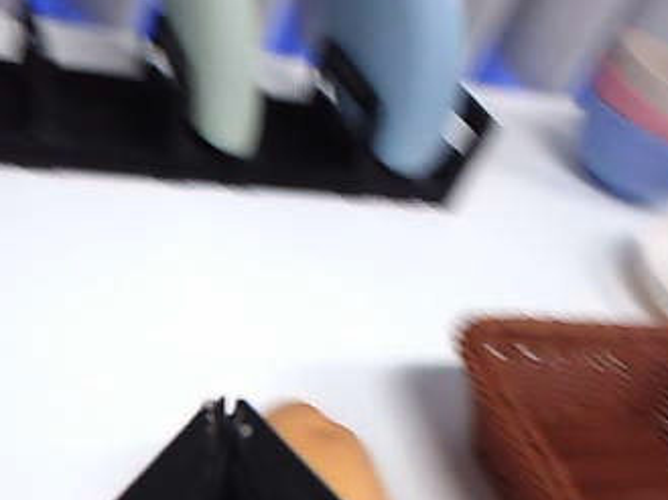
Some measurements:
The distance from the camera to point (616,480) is 20.2 inches.
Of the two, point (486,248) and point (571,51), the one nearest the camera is point (486,248).
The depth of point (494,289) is 26.3 inches.
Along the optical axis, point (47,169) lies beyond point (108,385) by 4.8 inches.
